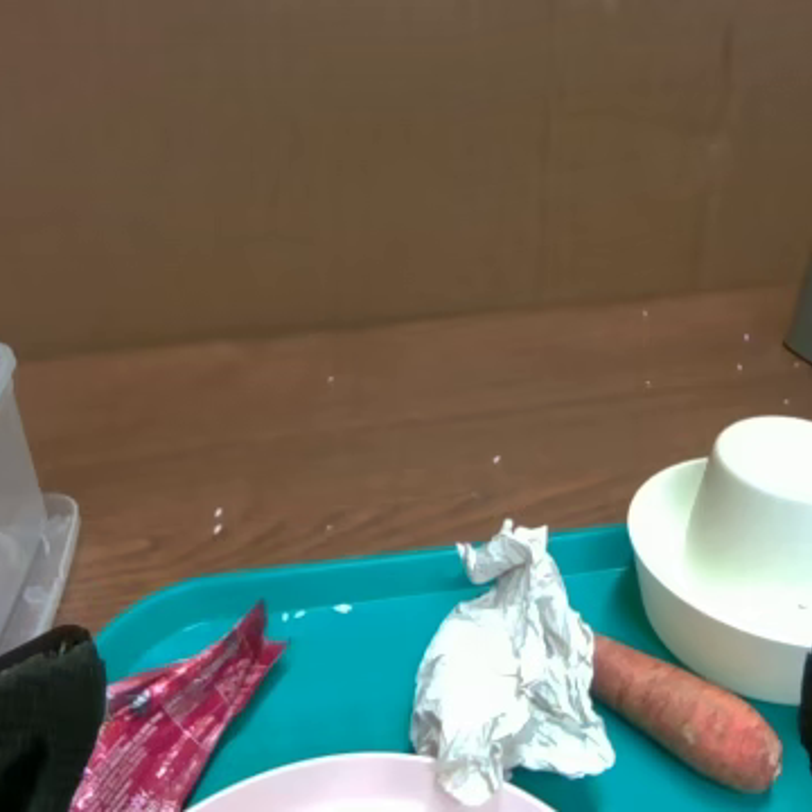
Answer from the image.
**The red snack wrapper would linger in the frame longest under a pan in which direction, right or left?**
left

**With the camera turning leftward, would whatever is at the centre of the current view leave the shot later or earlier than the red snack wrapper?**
earlier

